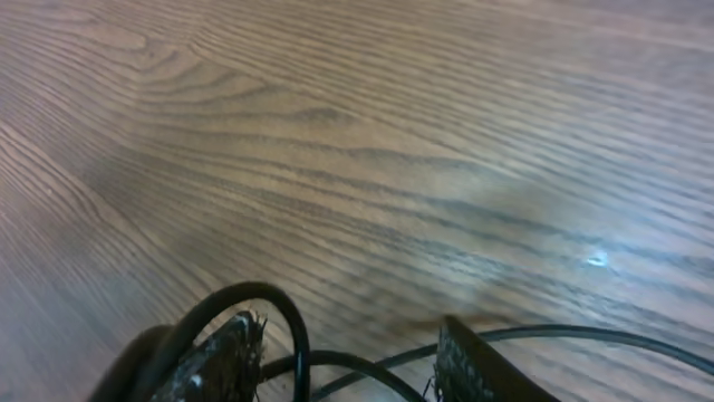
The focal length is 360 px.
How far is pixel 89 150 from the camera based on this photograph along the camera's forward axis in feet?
0.928

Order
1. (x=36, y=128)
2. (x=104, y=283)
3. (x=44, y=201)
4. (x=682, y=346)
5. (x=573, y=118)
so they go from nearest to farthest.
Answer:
(x=682, y=346) → (x=573, y=118) → (x=104, y=283) → (x=44, y=201) → (x=36, y=128)

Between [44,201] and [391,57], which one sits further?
[44,201]

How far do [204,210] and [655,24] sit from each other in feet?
0.802

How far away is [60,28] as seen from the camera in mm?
332

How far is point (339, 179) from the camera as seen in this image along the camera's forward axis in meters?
0.192

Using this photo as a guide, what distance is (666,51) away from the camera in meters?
0.145

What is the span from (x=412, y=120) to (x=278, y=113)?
83mm

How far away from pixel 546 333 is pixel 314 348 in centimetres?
10.7

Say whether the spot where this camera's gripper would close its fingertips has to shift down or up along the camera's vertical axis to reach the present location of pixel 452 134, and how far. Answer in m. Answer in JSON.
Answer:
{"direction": "up", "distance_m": 0.066}

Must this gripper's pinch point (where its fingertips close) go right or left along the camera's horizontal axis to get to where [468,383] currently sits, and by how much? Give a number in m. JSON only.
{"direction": "right", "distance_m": 0.023}

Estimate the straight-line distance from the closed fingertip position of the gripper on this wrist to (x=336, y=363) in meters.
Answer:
0.088

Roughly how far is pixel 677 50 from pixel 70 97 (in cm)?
40.6

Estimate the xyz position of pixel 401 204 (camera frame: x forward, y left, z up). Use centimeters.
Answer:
(17.7, -2.3, -0.3)

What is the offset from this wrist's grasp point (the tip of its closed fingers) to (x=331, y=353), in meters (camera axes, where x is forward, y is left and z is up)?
(0.079, 0.010, -0.039)

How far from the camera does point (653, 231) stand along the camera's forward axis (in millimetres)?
136

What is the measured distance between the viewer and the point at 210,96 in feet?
0.790

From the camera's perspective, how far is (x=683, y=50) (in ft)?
0.468

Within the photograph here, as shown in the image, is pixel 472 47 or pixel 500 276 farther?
pixel 472 47

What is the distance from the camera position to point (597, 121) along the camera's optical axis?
150 millimetres

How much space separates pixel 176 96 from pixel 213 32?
0.051m

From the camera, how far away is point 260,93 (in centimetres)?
22.4

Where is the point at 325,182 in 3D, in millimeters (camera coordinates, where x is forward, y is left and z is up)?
(196, 15, 9)

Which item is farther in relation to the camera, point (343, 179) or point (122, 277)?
point (122, 277)

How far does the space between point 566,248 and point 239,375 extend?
133mm

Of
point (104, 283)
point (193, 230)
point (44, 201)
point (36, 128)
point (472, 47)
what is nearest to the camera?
point (472, 47)

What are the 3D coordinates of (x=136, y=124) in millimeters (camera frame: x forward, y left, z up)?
(266, 161, 55)
